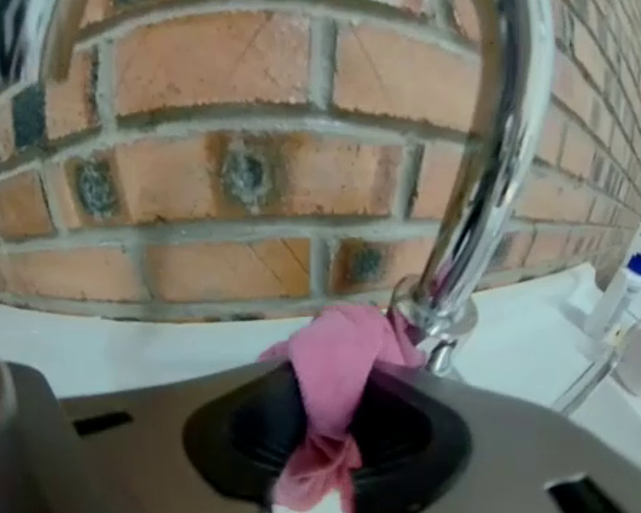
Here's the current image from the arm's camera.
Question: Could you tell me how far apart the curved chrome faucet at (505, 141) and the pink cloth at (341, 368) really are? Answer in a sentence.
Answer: As the crow flies, the curved chrome faucet at (505, 141) to the pink cloth at (341, 368) is 101 millimetres.

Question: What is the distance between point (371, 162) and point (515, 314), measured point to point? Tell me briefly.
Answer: Straight-line distance, point (371, 162) to point (515, 314): 250 millimetres.

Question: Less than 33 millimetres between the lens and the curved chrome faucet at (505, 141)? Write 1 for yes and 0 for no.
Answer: 0

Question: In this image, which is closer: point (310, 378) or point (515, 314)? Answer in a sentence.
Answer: Between point (310, 378) and point (515, 314), the one that comes first in depth is point (310, 378).

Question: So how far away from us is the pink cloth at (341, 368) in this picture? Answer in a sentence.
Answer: Looking through the camera, the pink cloth at (341, 368) is about 84 millimetres away.

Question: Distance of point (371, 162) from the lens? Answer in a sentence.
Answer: The camera sees point (371, 162) at a depth of 117 millimetres.

